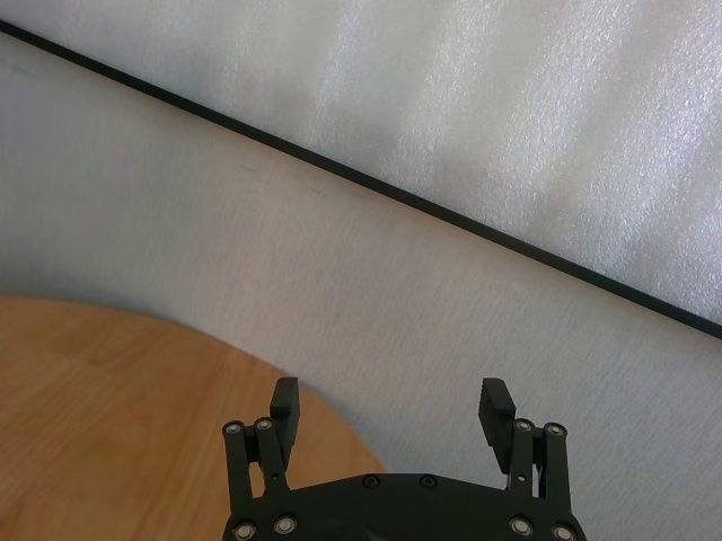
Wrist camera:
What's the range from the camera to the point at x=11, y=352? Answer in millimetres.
Around 394 millimetres.
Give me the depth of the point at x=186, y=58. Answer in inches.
Its depth is about 17.3 inches.
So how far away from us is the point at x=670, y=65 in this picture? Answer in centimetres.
It's roughly 35.3 centimetres from the lens.
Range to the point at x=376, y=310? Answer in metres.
The depth is 0.484 metres.
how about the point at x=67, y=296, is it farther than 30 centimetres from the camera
Yes
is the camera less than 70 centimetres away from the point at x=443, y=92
Yes
